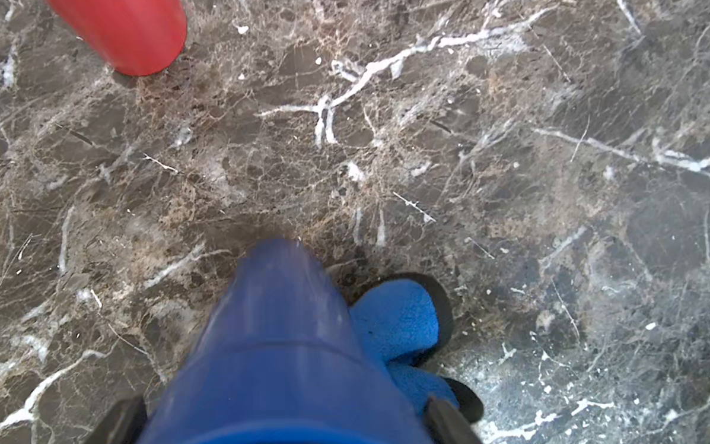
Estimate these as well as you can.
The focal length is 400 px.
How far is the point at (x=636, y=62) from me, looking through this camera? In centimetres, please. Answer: 33.0 centimetres
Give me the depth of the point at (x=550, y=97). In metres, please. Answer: 0.315 metres
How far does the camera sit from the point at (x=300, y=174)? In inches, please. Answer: 10.7 inches
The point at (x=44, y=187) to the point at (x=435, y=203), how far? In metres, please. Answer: 0.268 metres
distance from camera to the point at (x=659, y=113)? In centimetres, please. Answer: 33.5 centimetres
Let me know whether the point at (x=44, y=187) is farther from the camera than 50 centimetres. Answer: no
